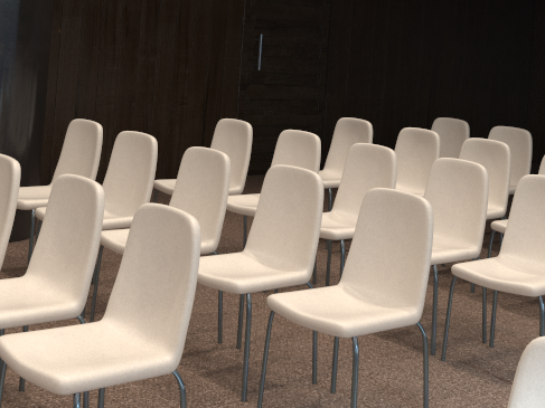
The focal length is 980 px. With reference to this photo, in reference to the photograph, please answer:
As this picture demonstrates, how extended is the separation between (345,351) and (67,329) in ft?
6.35

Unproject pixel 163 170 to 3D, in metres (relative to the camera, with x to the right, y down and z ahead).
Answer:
(-1.05, -0.32, 9.56)

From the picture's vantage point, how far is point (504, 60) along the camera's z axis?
43.0 ft

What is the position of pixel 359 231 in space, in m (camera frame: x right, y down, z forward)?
(0.37, 0.11, 4.30)

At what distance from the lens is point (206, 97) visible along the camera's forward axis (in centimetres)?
976

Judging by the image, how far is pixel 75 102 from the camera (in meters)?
8.73

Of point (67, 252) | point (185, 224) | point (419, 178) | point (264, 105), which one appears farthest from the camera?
point (264, 105)

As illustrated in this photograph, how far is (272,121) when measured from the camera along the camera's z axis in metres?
10.5

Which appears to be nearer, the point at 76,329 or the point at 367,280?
the point at 76,329

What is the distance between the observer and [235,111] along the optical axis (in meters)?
10.1

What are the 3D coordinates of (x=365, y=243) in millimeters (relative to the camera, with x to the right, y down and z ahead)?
(387, 154, 4292)

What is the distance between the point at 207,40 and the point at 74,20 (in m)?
1.57

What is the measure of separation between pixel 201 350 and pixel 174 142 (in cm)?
494

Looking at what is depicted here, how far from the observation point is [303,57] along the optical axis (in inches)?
419

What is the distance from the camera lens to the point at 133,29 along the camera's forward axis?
9002mm

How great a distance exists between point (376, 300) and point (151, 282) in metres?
1.11

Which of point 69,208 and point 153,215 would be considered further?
point 69,208

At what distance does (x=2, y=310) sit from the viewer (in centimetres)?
355

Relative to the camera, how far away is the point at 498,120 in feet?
43.4

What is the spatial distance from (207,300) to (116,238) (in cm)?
99

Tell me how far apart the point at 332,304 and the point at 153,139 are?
173 cm

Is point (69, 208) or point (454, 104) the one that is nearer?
point (69, 208)

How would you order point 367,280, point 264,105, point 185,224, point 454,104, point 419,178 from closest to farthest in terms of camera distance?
point 185,224 → point 367,280 → point 419,178 → point 264,105 → point 454,104
